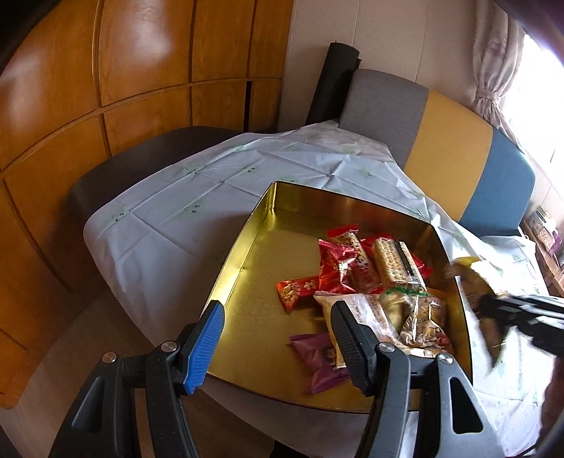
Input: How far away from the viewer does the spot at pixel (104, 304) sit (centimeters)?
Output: Somewhere near 71.3 cm.
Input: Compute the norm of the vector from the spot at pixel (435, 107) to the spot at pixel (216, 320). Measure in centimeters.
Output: Roughly 113.1 cm in a straight line.
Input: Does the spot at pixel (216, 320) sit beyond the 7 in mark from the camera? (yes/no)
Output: No.
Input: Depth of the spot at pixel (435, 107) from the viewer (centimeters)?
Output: About 63.1 cm.
